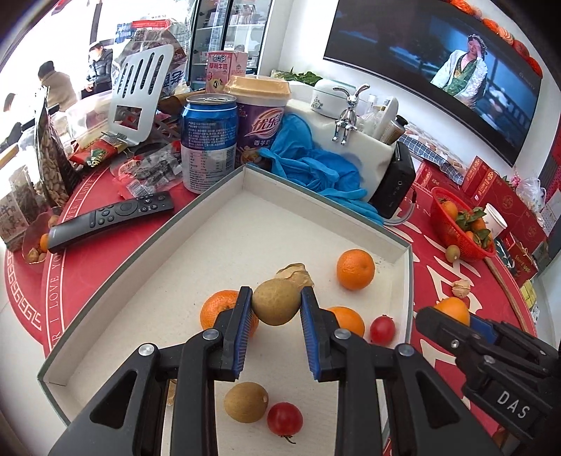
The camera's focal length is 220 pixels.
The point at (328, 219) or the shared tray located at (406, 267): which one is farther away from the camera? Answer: My answer is the point at (328, 219).
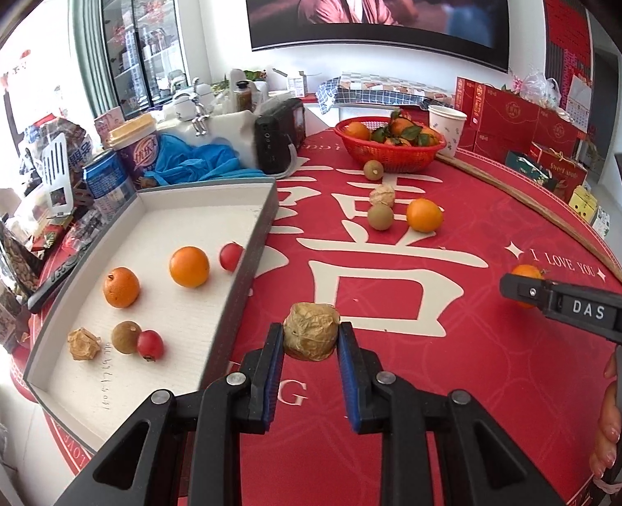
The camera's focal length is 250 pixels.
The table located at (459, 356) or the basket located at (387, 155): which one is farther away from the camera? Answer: My answer is the basket.
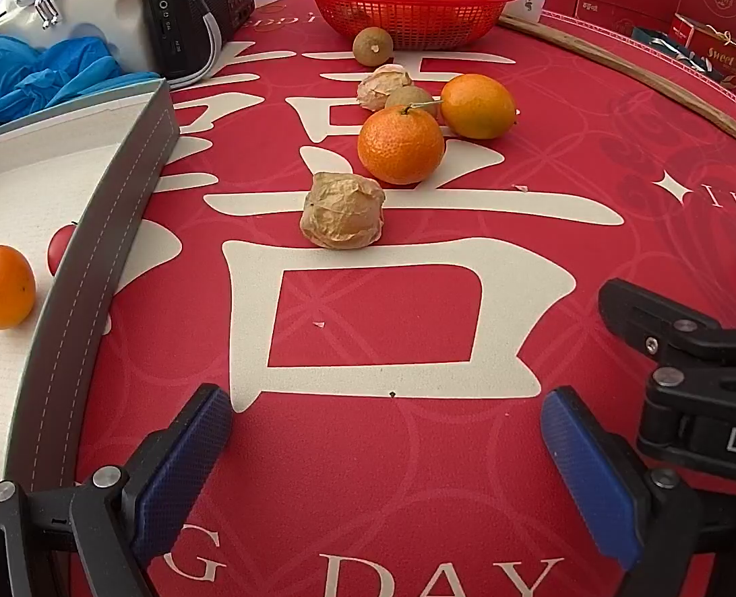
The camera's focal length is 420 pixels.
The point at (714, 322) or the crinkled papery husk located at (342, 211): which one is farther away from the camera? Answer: My answer is the crinkled papery husk located at (342, 211).
